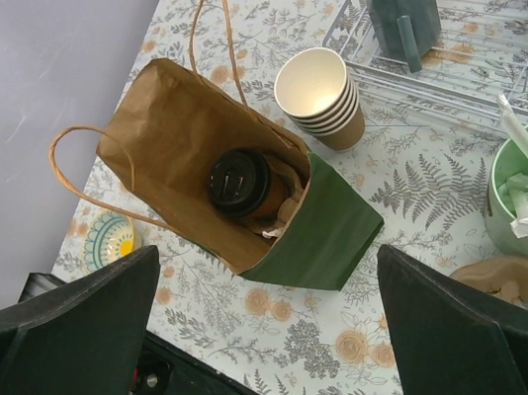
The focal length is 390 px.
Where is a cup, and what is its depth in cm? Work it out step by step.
Pixel: (402, 3)
Edge pixels: (372, 23), (437, 10)
Size in pixels = √((437 − 372)² + (23 − 10)²) = 66 px
Actual size ≈ 7.8 cm
Distance from the camera = focal length × actual size / size in pixels = 390 × 7.8 / 66 = 46.1 cm
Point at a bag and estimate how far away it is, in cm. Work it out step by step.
Pixel: (174, 122)
Edge pixels: (138, 75), (351, 273)
Size in pixels = √((351 − 138)² + (273 − 75)²) = 291 px
Actual size ≈ 33.6 cm
Distance from the camera = focal length × actual size / size in pixels = 390 × 33.6 / 291 = 45.0 cm
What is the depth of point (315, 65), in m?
0.449
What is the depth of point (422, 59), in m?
0.541
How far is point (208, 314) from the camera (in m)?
0.594
